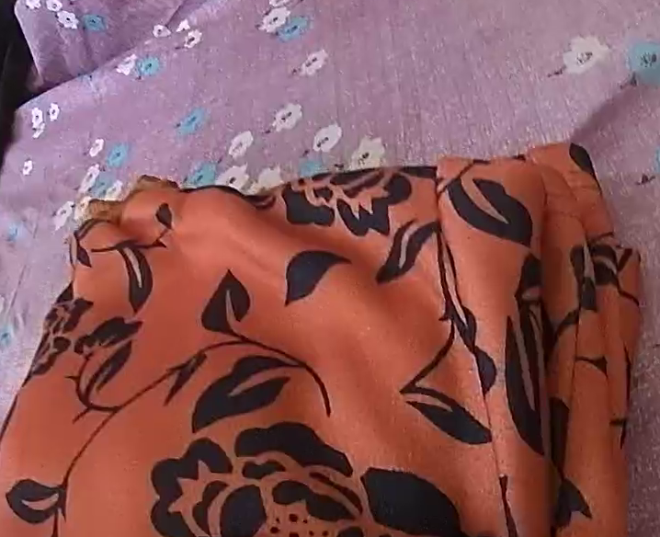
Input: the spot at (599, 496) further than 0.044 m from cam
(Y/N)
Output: Y
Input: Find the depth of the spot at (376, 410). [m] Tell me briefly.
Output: The z-distance from the camera to the spot at (376, 410) is 0.126 m.
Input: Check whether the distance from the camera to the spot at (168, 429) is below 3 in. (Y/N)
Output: N
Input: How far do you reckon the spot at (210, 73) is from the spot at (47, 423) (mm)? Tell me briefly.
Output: A string stretched from the spot at (210, 73) to the spot at (47, 423) would measure 287 mm.
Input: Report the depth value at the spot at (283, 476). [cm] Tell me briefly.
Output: The spot at (283, 476) has a depth from the camera of 12.1 cm.
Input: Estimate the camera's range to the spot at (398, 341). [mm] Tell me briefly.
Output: The spot at (398, 341) lies at roughly 133 mm from the camera.
